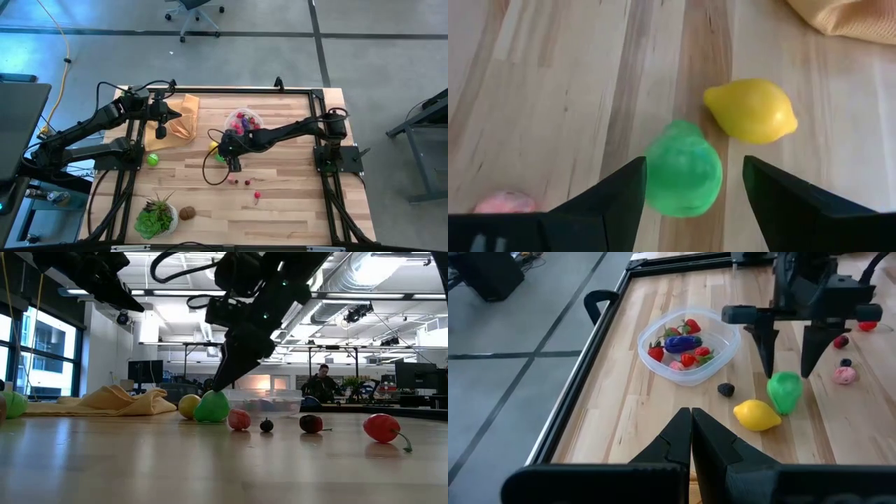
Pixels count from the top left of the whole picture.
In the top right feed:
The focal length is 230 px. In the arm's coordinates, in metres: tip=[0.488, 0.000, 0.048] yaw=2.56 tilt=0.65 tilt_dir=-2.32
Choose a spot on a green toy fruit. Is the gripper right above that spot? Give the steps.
Green toy fruit: at (683, 174)
Spot straight below the gripper: (693, 168)
Offset right in the picture: about -0.005 m
Offset up in the picture: about -0.003 m
Picture right, in the arm's axes = (cos(yaw), sin(yaw)) = (cos(2.56), sin(2.56)) = (-0.836, 0.549)
Picture up, in the arm's axes = (-sin(yaw), cos(yaw)) = (-0.549, -0.836)
Move = offset right * picture right + offset up * picture up = -0.005 * (-0.836, 0.549) + (-0.003) * (-0.549, -0.836) = (0.006, 0.000) m
Target = tip + move = (0.488, 0.000) + (0.006, 0.000) = (0.494, 0.000) m
Length of the move = sqrt(0.006^2 + 0.000^2) = 0.006 m
Lined up (within 0.02 m)? 0.006 < 0.02, so yes
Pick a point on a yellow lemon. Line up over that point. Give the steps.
Yellow lemon: at (751, 110)
Spot straight below the gripper: (693, 168)
Offset right in the picture: about 0.038 m
Offset up in the picture: about 0.037 m
Picture right, in the arm's axes = (cos(yaw), sin(yaw)) = (cos(2.56), sin(2.56)) = (-0.836, 0.549)
Picture up, in the arm's axes = (-sin(yaw), cos(yaw)) = (-0.549, -0.836)
Move = offset right * picture right + offset up * picture up = 0.038 * (-0.836, 0.549) + 0.037 * (-0.549, -0.836) = (-0.052, -0.010) m
Target = tip + move = (0.488, 0.000) + (-0.052, -0.010) = (0.436, -0.010) m
Length of the move = sqrt((-0.052)^2 + (-0.010)^2) = 0.053 m
Already lined up (within 0.02 m)? 0.053 >= 0.02, so no
